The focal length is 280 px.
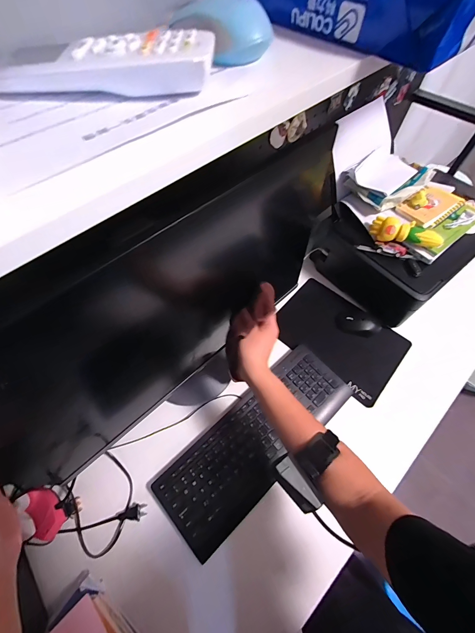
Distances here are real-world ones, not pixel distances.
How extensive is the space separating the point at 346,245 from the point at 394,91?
410 mm

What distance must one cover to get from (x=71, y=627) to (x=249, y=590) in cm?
25.9

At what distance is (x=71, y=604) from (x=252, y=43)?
703mm

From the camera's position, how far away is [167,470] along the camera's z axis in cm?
52.5

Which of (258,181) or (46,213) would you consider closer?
(46,213)

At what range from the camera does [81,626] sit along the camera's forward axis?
0.38 m

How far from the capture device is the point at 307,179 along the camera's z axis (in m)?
0.66

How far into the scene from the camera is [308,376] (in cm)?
61.8

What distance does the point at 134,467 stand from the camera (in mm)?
536

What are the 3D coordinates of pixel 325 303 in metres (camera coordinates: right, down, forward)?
(0.218, -0.031, 0.707)

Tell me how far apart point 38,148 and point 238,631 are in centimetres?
65.7

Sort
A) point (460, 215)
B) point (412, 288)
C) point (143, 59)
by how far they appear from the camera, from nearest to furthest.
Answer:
point (143, 59)
point (412, 288)
point (460, 215)

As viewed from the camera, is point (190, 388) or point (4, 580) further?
point (190, 388)

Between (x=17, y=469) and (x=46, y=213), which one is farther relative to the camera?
(x=17, y=469)

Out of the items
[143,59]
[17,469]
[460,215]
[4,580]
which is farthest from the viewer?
[460,215]

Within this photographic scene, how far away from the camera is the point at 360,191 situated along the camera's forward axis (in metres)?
0.64

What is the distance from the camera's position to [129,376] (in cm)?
62.4

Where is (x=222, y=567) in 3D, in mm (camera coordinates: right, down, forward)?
(-27, 420, 473)

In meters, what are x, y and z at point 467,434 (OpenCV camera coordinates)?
(1.039, 0.534, 1.305)

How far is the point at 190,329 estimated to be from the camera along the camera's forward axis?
0.67 meters

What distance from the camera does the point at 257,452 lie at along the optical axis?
54.1cm

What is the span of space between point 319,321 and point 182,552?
536 mm

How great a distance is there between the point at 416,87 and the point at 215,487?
116.3 cm
